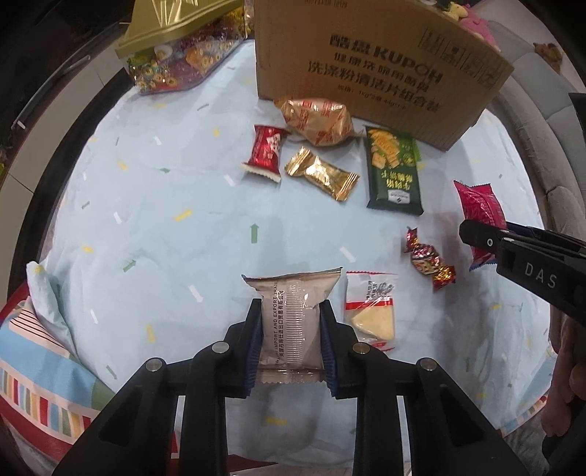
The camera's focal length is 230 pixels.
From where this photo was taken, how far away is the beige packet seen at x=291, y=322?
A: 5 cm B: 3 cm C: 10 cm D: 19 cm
C
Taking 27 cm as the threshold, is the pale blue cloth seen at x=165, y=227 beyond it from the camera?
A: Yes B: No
B
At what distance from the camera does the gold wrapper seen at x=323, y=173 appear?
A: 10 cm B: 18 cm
B
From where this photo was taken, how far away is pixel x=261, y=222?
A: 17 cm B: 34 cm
A
